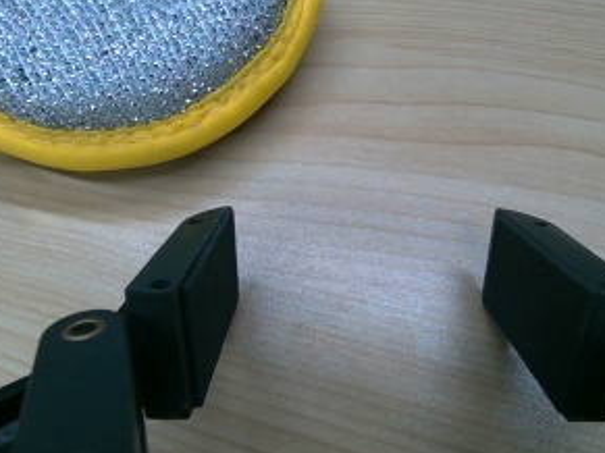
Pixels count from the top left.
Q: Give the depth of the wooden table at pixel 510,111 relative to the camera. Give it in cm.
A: 13.5
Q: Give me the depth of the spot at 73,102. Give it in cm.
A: 10.8
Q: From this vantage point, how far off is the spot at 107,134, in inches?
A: 4.4
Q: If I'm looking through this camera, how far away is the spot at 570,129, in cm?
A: 13.1
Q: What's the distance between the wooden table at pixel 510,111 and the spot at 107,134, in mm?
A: 114
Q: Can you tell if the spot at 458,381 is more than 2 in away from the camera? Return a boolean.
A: True
